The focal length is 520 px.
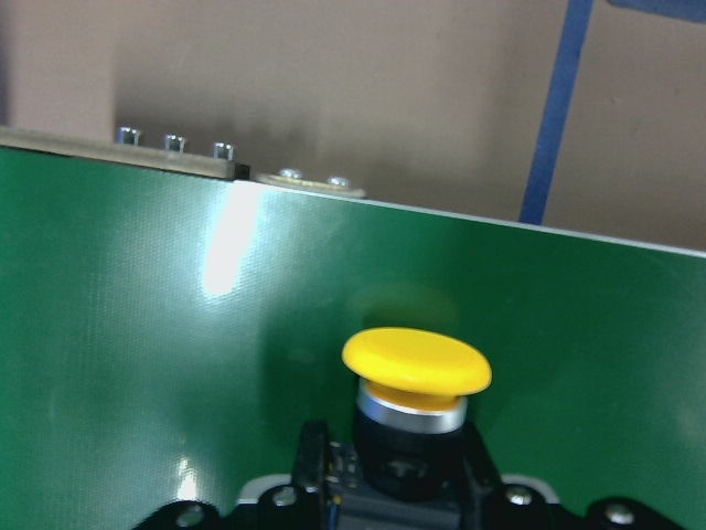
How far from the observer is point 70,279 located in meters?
0.16

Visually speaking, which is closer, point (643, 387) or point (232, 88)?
point (643, 387)

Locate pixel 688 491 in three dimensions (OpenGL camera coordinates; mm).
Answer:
(110, -76, -172)

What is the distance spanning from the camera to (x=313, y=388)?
0.17 m

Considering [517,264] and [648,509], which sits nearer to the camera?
[648,509]

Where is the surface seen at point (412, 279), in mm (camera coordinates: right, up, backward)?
(15, -4, -159)

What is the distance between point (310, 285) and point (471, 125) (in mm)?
117

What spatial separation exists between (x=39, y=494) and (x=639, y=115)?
0.28 meters

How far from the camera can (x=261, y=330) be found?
0.537 ft

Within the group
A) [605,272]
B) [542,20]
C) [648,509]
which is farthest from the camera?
[542,20]

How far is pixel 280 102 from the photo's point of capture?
0.23 meters

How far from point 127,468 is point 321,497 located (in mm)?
93

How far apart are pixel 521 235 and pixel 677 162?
0.13 meters

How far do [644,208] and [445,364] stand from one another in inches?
6.06

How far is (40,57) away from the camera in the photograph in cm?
22.4

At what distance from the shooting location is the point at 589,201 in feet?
0.77

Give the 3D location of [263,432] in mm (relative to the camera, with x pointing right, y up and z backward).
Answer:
(-33, -55, -171)

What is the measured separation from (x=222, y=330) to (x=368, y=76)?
0.425ft

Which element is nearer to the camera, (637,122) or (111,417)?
(111,417)

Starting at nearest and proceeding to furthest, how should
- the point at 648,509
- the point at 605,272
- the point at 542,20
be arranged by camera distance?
1. the point at 648,509
2. the point at 605,272
3. the point at 542,20

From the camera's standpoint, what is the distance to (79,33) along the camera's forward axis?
223 millimetres

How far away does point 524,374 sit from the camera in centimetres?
16.4

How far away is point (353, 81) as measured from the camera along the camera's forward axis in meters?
0.23
